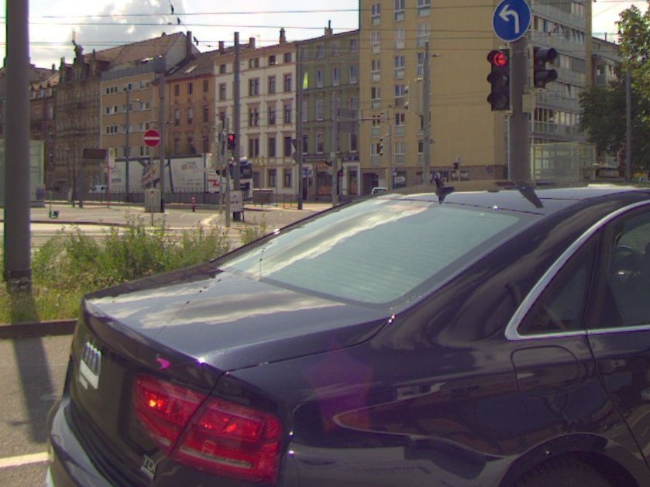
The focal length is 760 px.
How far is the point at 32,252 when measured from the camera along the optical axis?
10.1m

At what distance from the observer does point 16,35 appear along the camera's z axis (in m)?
8.44

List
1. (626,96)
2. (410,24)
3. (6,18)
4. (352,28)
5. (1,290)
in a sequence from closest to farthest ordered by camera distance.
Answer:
(1,290) < (6,18) < (626,96) < (410,24) < (352,28)

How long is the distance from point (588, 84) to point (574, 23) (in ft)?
41.8

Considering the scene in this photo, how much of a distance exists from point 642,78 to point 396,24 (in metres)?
23.2

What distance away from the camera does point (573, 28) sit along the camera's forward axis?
7591 centimetres

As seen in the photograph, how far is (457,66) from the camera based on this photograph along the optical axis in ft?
226

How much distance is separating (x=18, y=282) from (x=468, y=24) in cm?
6470

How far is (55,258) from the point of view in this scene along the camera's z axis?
991 cm

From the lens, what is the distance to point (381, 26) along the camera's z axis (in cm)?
7428

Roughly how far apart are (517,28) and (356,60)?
224 ft

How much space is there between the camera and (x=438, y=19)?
69787 mm

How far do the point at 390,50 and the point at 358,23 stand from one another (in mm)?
5129

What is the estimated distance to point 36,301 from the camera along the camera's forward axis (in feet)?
24.6

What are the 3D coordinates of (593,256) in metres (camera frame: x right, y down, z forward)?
(0.85, 0.04, 2.44)

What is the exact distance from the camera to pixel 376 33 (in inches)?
2937

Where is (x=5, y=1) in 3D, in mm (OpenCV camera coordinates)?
(-3589, -2611, 8349)

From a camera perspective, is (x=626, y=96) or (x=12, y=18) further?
(x=626, y=96)

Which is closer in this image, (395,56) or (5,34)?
(5,34)

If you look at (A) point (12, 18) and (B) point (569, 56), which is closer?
(A) point (12, 18)

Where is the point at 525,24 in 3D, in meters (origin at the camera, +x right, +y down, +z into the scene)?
(3.24, -3.40, 12.10)

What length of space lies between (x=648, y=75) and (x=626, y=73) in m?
3.09

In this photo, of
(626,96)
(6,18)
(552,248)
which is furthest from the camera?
(626,96)
